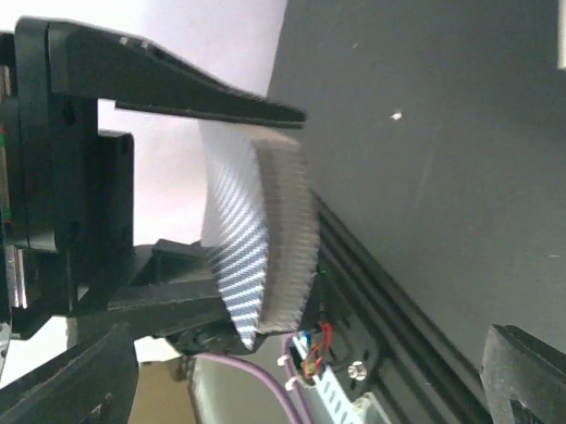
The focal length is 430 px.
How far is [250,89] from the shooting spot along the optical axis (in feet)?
2.001

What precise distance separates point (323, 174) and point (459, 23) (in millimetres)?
190

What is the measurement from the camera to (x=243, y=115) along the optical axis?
5.51 inches

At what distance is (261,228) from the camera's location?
0.385 feet

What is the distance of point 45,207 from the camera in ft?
0.442

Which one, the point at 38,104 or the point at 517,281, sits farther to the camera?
the point at 517,281

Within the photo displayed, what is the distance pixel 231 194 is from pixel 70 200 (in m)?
0.053

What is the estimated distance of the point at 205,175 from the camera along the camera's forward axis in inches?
26.22

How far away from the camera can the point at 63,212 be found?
13.9 cm

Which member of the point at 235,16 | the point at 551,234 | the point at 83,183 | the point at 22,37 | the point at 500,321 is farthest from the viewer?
the point at 235,16

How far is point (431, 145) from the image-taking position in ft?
0.949

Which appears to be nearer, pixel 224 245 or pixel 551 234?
pixel 224 245

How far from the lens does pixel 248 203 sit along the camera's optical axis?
12.4 cm

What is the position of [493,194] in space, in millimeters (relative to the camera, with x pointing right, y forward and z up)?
(124, 245, 11)

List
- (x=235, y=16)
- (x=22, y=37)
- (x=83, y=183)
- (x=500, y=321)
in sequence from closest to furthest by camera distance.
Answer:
1. (x=22, y=37)
2. (x=83, y=183)
3. (x=500, y=321)
4. (x=235, y=16)

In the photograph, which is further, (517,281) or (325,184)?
(325,184)

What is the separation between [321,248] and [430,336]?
5.73 inches

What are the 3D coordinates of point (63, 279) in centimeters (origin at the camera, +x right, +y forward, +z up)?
(-7.5, 14.7, -2.3)

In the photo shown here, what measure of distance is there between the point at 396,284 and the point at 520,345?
0.251 m

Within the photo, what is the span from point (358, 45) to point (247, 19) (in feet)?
0.804

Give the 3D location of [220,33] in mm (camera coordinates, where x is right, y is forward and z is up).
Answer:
(-82, 553, 234)

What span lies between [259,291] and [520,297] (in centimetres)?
17.6

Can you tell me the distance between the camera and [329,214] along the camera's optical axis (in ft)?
1.338
